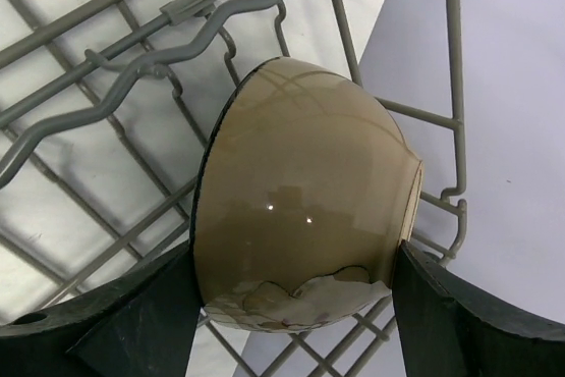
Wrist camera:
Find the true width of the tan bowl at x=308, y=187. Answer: Roughly 7.0 centimeters.
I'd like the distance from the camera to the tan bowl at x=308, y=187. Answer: Roughly 11.5 centimeters.
